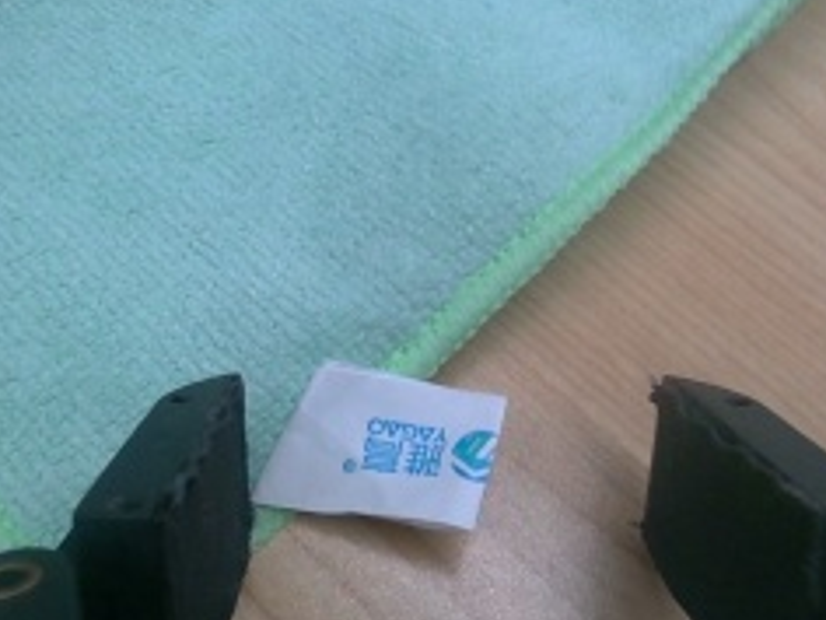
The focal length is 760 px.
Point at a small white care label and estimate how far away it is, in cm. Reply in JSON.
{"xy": [386, 443], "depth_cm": 9.1}
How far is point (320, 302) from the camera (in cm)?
10.4
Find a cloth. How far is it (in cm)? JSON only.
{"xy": [166, 176], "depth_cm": 11.9}
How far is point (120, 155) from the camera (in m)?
0.122
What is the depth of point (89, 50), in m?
0.136
